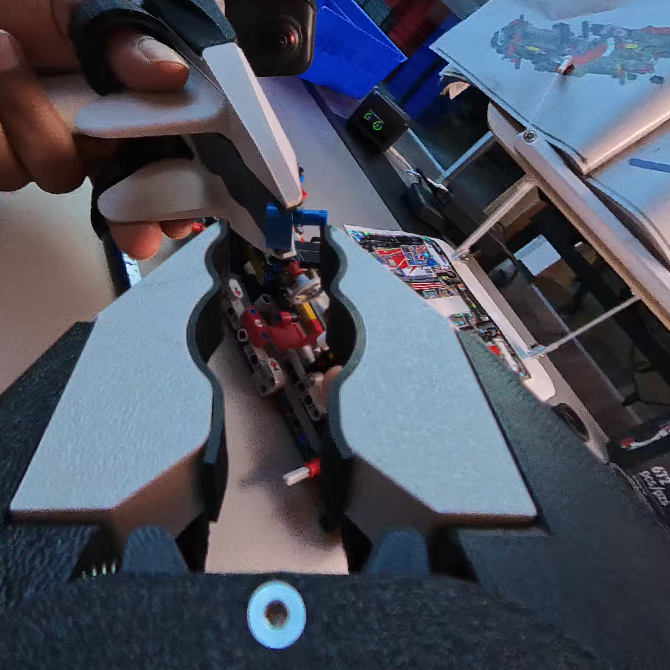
How far from the camera would you say point column 212, row 493 is, in millimetres?
79 mm
Hey, which is nearer the camera, point column 324, row 29 or point column 653, row 270?
Point column 653, row 270
Looking at this photo, what's the depth of point column 106, row 443, in millimetres?
70 mm
